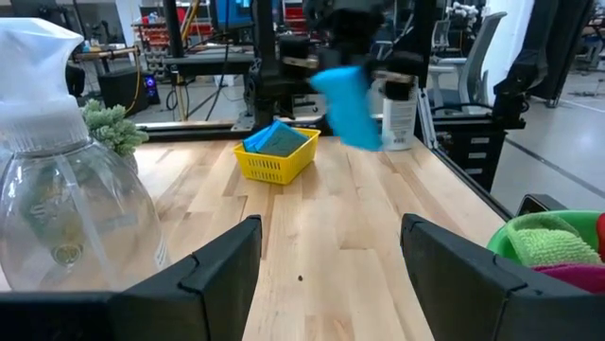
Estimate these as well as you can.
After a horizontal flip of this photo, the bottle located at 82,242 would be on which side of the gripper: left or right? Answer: right
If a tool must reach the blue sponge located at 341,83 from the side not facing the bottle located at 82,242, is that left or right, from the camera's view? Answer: right
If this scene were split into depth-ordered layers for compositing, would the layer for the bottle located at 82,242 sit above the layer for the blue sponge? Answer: yes
